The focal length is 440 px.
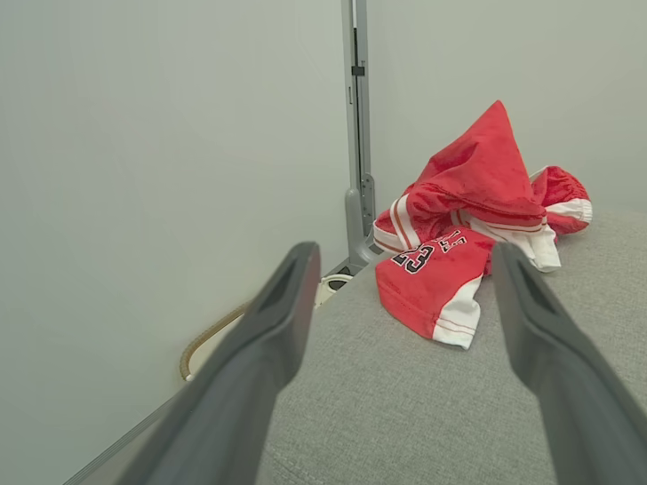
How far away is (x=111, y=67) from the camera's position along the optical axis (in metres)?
0.51

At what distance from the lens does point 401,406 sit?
28.4cm

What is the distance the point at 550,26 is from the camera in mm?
700

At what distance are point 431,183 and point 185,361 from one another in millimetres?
464

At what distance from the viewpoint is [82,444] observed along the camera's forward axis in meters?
0.58

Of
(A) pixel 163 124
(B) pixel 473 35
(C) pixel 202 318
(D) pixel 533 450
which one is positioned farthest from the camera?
(B) pixel 473 35

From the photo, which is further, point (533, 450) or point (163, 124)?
point (163, 124)

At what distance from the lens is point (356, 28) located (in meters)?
0.87

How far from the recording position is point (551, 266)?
14.40 inches

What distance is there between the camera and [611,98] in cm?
68.4

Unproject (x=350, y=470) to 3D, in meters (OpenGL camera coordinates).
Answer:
(0.017, -0.138, -0.263)

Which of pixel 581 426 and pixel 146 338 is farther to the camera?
pixel 146 338

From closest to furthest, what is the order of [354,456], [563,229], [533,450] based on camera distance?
[533,450] → [354,456] → [563,229]

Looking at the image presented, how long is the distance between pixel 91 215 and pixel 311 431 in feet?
1.26

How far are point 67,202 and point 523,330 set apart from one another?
53.7 centimetres

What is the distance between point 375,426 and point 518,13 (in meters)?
0.76

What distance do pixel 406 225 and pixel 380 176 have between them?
0.65 m

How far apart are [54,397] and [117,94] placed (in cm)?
35.9

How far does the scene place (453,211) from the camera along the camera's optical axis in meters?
0.40

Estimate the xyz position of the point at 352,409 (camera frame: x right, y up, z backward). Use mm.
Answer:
(20, -112, -292)

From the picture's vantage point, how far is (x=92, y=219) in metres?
0.54

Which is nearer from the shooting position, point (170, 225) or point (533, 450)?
point (533, 450)

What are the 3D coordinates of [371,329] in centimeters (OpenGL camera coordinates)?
(4.0, -7.1, -35.3)
